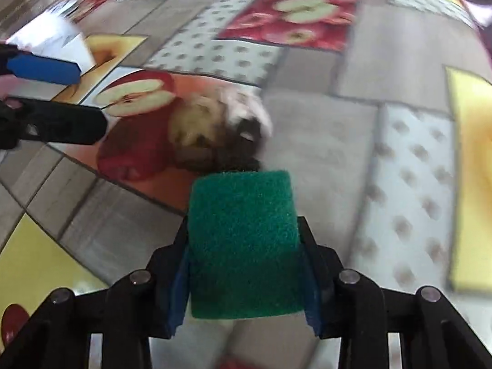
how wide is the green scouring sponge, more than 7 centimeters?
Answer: Nope.
